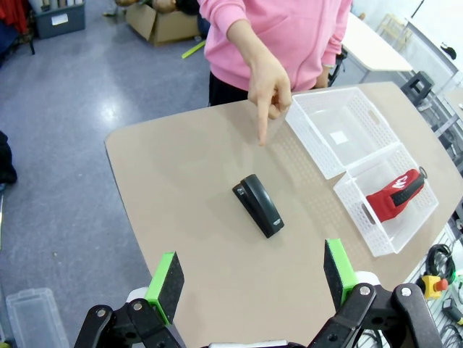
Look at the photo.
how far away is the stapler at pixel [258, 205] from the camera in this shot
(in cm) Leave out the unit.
46.3

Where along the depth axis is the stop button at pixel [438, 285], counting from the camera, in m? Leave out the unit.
0.602

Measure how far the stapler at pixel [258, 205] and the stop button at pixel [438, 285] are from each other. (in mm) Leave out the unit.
688

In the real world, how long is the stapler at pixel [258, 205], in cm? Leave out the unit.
11.1

